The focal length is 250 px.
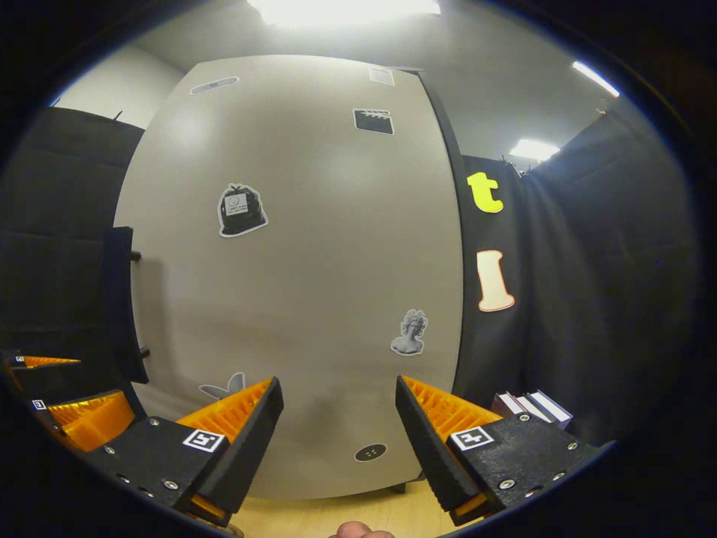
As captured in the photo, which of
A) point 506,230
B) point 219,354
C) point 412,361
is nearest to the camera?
point 219,354

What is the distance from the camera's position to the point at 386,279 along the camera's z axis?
0.722ft

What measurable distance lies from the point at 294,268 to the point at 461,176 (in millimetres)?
226

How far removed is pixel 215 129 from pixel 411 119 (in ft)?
0.809

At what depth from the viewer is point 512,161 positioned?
3.717 ft

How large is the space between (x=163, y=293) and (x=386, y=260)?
0.705 ft

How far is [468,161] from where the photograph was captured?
1.156 meters

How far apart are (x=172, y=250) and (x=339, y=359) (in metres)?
0.194

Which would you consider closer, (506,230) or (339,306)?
(339,306)

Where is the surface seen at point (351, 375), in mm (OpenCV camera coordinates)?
(-5, 112, 201)

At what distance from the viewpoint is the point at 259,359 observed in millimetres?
181

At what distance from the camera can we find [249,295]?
0.607 ft

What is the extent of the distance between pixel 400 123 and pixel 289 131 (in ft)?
0.462

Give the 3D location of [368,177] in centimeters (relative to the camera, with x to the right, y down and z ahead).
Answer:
(1.2, -10.6, 22.7)

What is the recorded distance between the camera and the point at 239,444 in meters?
0.060

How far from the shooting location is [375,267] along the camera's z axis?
218 millimetres

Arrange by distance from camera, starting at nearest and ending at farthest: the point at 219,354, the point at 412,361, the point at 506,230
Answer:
the point at 219,354 < the point at 412,361 < the point at 506,230

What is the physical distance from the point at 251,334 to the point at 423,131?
329mm

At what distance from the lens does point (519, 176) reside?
1.060 m

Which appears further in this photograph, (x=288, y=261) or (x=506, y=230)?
(x=506, y=230)

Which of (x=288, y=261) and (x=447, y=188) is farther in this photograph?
(x=447, y=188)

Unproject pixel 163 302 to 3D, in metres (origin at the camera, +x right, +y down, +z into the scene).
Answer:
(-0.177, 0.034, 0.161)

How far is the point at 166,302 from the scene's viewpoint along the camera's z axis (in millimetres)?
162
